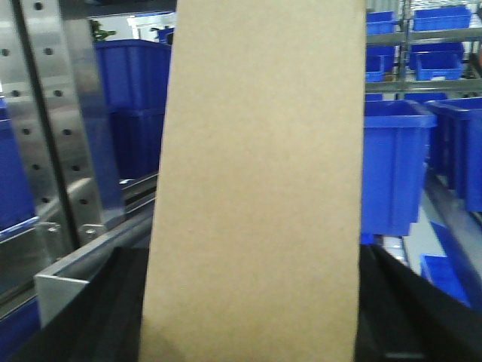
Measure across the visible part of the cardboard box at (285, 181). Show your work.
True size ≈ 4.7 cm
Edge pixels: (158, 178), (361, 184)
Size in the image = √((361 - 158)² + (184 - 178)²) = 203 px
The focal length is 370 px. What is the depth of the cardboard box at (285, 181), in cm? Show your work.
Distance from the camera = focal length × true size / size in the image = 370 × 4.7 / 203 = 8.6 cm
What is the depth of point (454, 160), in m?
0.64
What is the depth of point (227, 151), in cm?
8.3
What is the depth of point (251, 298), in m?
0.09
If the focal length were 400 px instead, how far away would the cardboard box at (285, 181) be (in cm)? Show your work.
Distance from the camera = focal length × true size / size in the image = 400 × 4.7 / 203 = 9.3 cm
